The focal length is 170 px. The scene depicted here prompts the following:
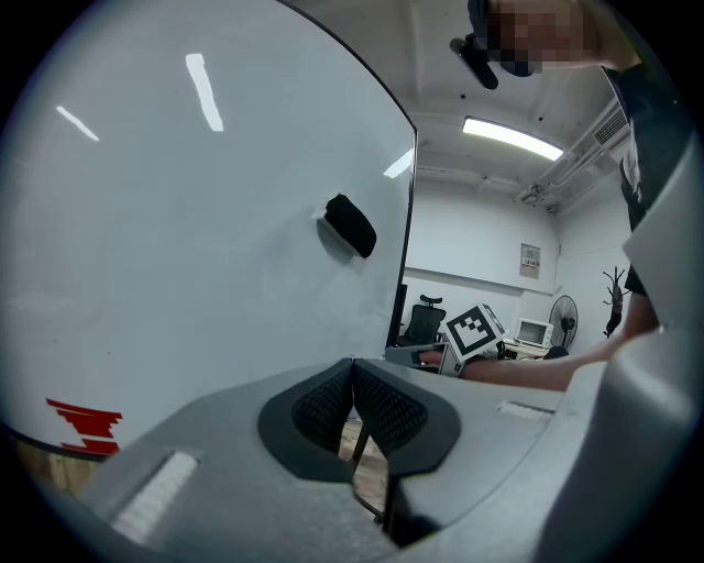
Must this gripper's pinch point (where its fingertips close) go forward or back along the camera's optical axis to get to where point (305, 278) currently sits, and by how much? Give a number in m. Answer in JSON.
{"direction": "forward", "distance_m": 0.137}

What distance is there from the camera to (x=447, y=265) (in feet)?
8.336

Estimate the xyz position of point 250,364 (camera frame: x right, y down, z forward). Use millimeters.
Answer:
(-141, 118, 194)

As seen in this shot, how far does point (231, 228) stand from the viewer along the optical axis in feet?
0.532

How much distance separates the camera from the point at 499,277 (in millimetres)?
2267

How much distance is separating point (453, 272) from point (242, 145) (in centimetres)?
297.6

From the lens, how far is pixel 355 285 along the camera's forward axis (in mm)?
337

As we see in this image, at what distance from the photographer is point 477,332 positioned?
191 millimetres

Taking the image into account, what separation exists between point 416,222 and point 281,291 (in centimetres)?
295.5

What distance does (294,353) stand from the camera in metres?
0.247

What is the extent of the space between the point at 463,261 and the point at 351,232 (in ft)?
9.481

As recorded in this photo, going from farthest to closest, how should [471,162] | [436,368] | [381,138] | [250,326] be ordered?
1. [471,162]
2. [381,138]
3. [436,368]
4. [250,326]

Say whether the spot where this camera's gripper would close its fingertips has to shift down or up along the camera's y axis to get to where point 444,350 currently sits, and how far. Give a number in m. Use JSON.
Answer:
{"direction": "down", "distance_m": 0.046}

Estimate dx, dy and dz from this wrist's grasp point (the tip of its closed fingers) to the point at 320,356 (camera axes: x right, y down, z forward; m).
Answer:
(-0.067, 0.090, 0.179)

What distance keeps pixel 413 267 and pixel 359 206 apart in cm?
260.5

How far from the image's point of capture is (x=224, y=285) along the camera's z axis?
0.166 m

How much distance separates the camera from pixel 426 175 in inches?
99.06

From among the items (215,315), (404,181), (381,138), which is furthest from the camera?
(404,181)

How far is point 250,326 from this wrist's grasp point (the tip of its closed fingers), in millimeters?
164

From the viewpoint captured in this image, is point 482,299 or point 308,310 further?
point 482,299

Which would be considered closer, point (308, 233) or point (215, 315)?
point (215, 315)

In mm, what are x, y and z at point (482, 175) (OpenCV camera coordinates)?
(2131, -1714, 2039)

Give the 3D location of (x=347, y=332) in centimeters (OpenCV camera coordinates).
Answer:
(-1.1, 11.0, 33.6)

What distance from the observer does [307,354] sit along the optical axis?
0.267 metres

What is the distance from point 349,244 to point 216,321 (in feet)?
0.731

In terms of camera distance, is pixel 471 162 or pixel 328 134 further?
pixel 471 162

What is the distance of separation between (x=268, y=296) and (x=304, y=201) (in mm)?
144
